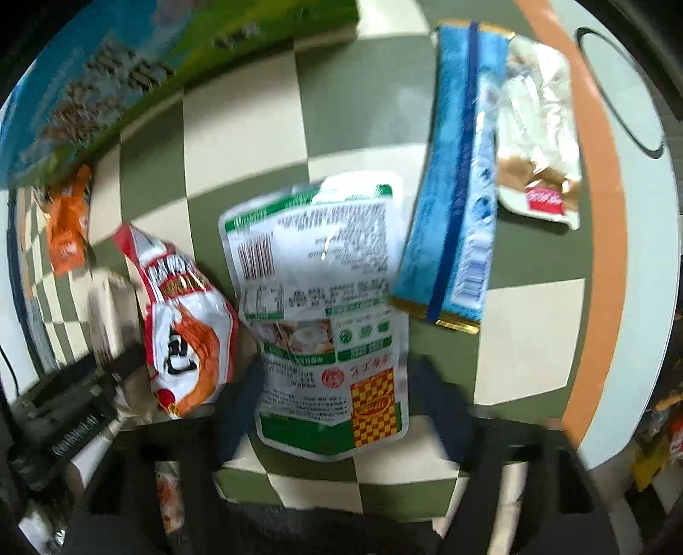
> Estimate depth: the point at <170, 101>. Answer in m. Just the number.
0.121
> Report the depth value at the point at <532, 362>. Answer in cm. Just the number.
12.5
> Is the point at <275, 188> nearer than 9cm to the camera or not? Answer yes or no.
No
